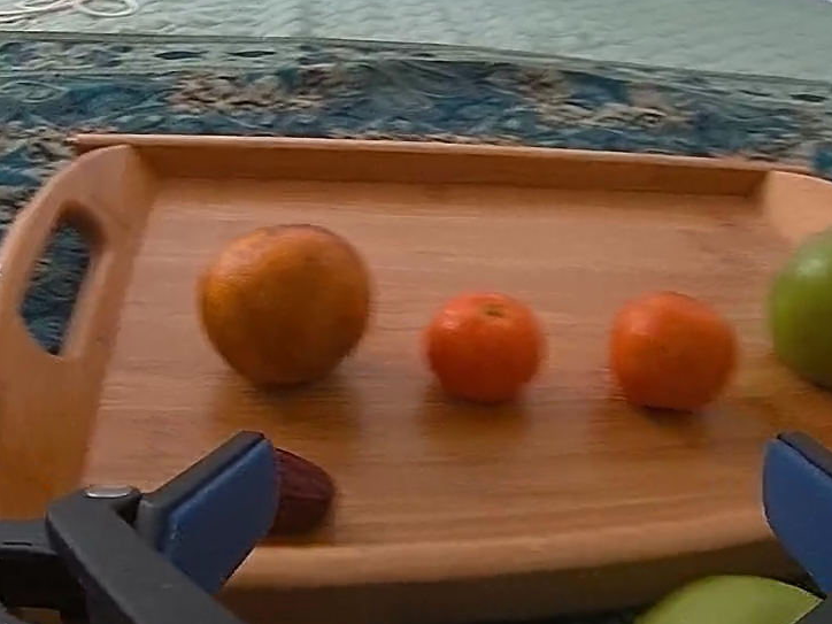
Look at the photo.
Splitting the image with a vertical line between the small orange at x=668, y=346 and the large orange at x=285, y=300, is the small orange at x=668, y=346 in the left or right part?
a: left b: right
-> b
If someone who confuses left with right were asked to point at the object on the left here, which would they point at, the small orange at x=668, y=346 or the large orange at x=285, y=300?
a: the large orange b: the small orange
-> b
